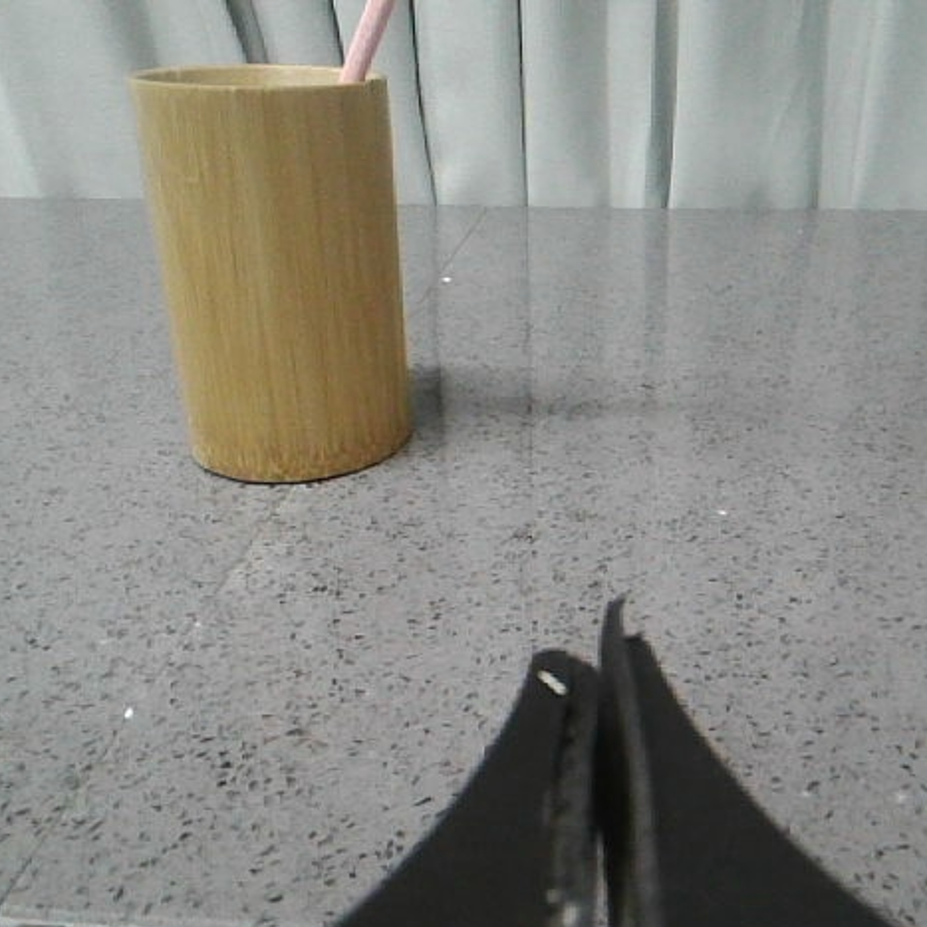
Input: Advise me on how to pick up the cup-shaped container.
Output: Grip it gently around its sides and keep it upright so that what's inside doesn't fall out.
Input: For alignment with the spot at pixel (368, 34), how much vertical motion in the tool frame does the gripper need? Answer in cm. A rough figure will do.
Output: 9 centimeters up
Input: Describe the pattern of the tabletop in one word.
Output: Speckled
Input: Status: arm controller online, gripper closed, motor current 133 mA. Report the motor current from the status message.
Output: 133 mA
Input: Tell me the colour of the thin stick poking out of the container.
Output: The thin stick is pink.
